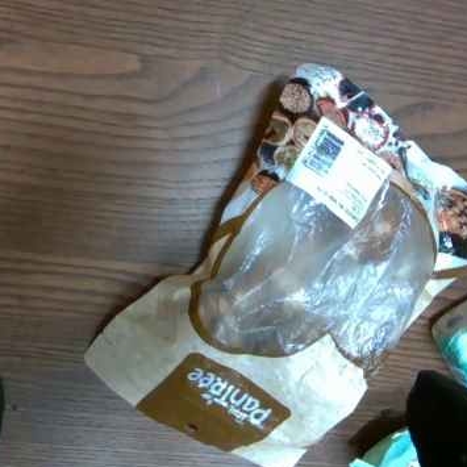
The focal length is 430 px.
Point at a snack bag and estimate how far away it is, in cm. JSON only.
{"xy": [242, 353], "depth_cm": 22.4}
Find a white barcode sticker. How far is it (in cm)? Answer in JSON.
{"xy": [338, 171], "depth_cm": 22.1}
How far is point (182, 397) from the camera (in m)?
0.238
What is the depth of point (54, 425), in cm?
26.4
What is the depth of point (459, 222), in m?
0.235
